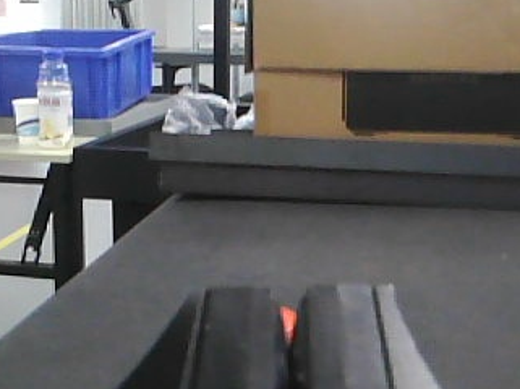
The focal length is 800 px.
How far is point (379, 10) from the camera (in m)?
0.94
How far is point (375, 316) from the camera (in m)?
0.10
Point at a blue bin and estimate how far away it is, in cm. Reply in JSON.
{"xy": [107, 60], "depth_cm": 163.4}
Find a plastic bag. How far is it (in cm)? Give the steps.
Location: (198, 114)
Edge pixels: (169, 111), (234, 111)
Size in pixels = 234 - 169 = 65 px
Physical size ≈ 12.9 cm
Depth = focal length × physical size / size in pixels = 800 × 12.9 / 65 = 158.8 cm
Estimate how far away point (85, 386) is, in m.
0.53
